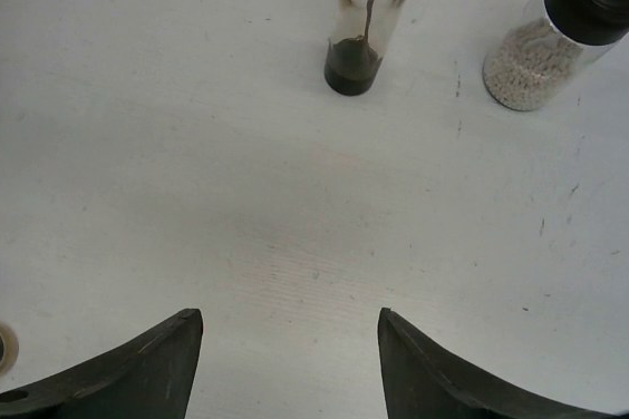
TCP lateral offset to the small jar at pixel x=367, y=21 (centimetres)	right 4.3
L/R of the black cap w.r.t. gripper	right
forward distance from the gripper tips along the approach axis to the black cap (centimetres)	20.7
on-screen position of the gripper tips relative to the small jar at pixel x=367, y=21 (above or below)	below
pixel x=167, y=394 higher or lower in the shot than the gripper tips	lower
